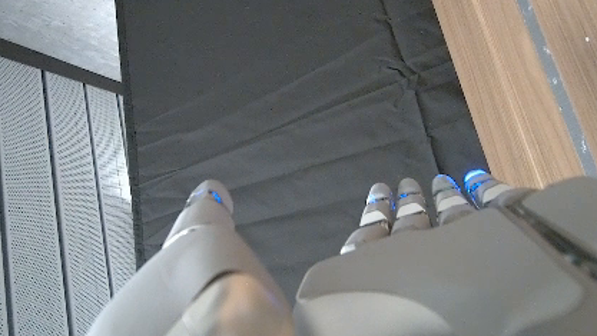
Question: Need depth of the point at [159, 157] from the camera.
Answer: 34.7 inches

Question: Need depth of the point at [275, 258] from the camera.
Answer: 29.2 inches

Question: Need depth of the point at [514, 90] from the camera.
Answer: 12.1 inches

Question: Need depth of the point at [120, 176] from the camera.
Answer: 71.0 inches

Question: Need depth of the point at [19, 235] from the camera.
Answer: 51.4 inches

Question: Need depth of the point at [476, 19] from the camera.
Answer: 13.9 inches

